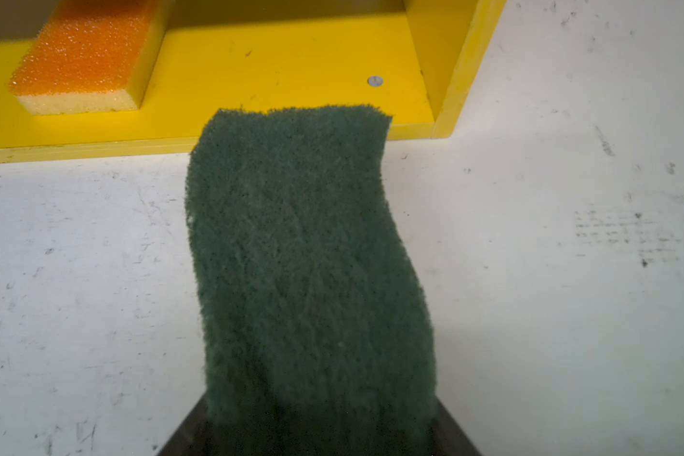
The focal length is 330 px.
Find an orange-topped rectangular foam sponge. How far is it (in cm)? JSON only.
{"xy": [85, 69], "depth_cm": 19.4}
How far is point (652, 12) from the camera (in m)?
0.245
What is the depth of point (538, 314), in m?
0.145
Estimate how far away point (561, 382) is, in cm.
13.2
